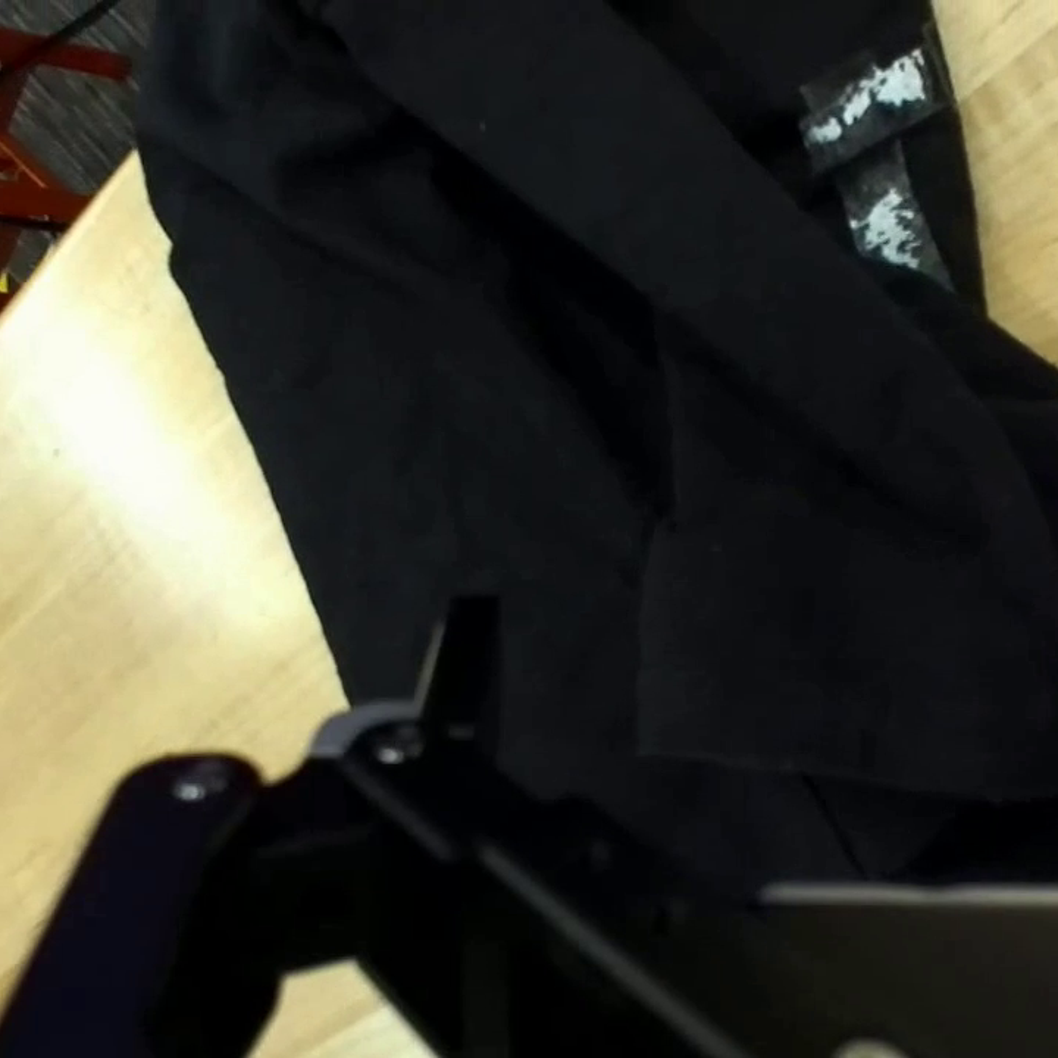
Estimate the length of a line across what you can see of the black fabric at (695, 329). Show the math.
True size ≈ 17.9 cm
Edges: (333, 649), (939, 114)
Apparent size = sqrt((939 - 333)^2 + (649 - 114)^2) = 808 px
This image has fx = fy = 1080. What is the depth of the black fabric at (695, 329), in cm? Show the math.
Distance from the camera = focal length * true size / apparent size = 1080 * 17.9 / 808 = 23.9 cm
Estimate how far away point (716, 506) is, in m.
0.21
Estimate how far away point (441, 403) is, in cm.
23.9
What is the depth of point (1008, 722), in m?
0.18
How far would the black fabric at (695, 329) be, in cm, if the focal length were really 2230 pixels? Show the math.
Distance from the camera = focal length * true size / apparent size = 2230 * 17.9 / 808 = 49.4 cm
